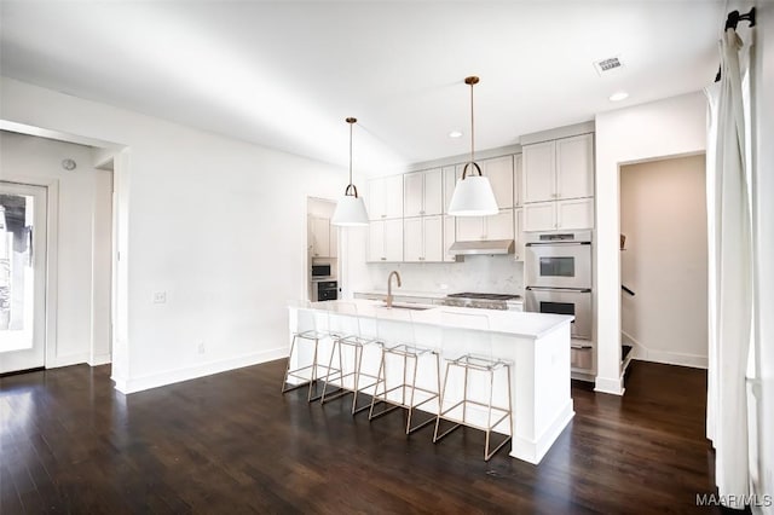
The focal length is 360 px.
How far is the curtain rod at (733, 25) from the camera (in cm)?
193.8
